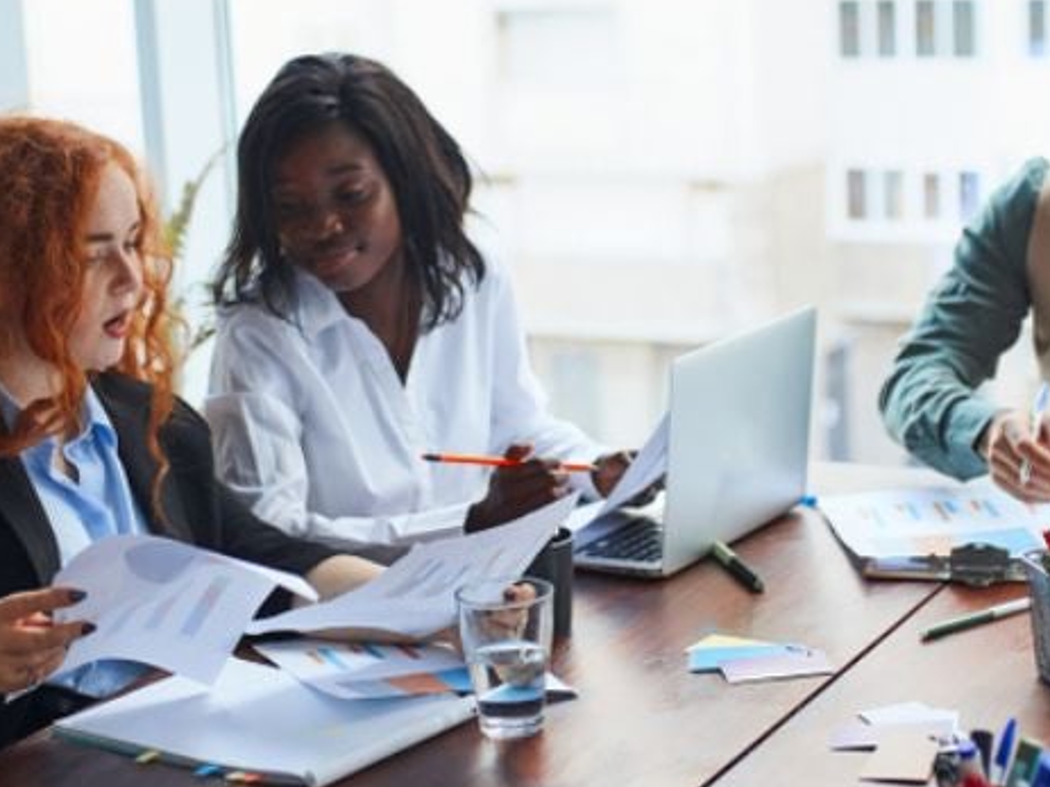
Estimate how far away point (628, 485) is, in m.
2.154
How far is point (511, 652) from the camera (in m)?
1.755
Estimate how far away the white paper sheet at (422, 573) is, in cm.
182.1
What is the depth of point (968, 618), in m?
1.973
